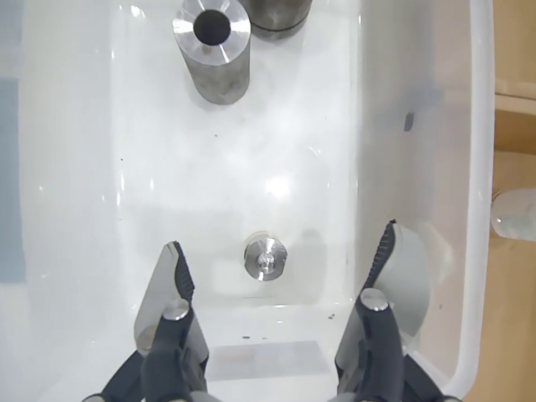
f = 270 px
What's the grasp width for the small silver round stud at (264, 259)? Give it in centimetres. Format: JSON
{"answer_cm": 2.5}
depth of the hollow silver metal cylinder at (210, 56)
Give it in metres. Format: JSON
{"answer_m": 0.127}
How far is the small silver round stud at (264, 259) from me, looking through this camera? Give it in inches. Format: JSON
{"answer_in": 6.1}
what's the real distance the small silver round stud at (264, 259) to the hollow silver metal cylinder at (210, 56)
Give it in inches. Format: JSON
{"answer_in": 4.2}
